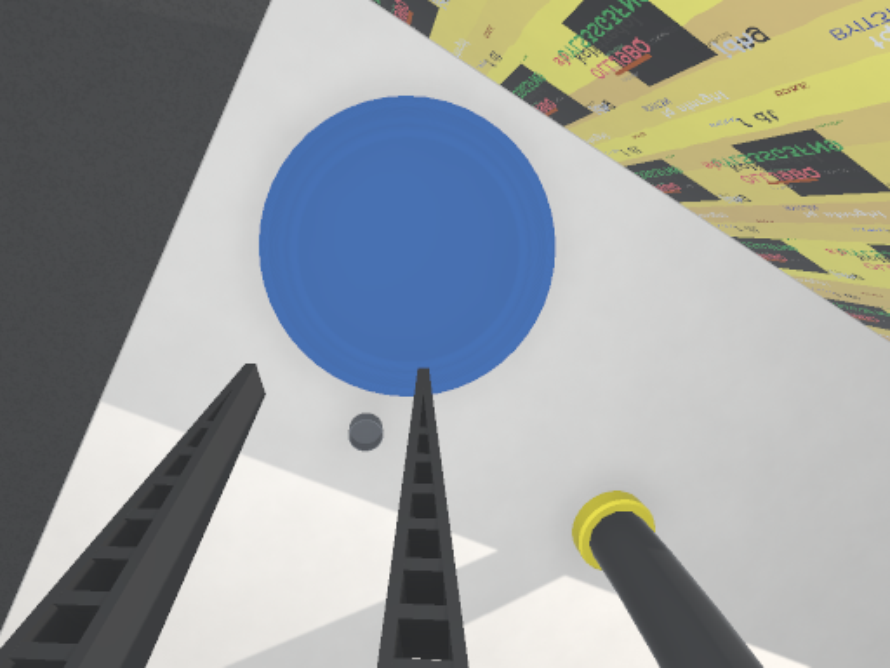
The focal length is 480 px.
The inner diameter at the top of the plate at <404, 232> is 25.4 centimetres.
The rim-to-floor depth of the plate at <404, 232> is 1.7 centimetres.
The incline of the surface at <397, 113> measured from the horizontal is 30 degrees.
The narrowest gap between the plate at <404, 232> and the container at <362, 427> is 3.0 centimetres.
